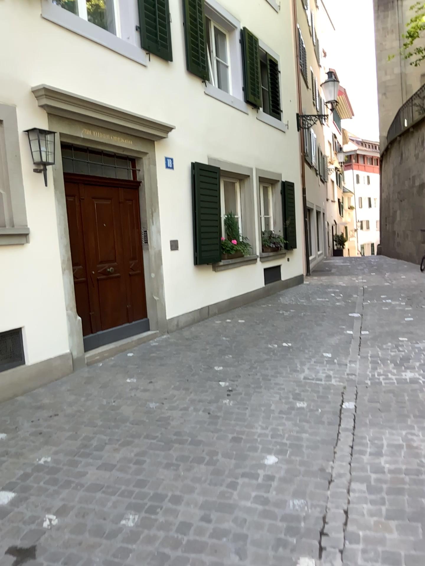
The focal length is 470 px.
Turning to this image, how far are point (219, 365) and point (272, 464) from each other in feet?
6.74

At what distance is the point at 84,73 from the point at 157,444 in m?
3.75

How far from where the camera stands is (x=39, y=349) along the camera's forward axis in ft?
14.8

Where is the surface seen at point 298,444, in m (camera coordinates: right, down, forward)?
(0.57, 1.10, 3.17)

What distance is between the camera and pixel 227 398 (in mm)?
4031

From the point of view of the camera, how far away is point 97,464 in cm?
296

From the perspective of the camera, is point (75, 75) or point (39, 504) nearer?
point (39, 504)

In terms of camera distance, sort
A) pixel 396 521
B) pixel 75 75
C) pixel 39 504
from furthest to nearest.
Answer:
pixel 75 75
pixel 39 504
pixel 396 521

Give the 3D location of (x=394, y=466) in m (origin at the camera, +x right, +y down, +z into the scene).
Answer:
(1.08, 1.11, 2.81)

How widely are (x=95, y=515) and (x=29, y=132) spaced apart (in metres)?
3.43

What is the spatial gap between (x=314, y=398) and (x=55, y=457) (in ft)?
6.86

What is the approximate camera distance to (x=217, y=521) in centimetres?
238

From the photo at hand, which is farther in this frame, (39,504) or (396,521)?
(39,504)

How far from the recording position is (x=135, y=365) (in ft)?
16.3

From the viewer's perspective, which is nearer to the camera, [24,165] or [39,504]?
[39,504]

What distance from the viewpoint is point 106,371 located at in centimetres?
479

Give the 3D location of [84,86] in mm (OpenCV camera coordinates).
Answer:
(-1316, -1990, 4805)

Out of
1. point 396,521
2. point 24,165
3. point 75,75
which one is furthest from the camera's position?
point 75,75

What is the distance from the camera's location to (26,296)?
4.40m

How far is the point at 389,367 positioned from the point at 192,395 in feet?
6.56

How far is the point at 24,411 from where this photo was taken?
12.6 feet

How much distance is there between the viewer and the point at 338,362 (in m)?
4.89

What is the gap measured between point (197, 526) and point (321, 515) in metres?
0.63
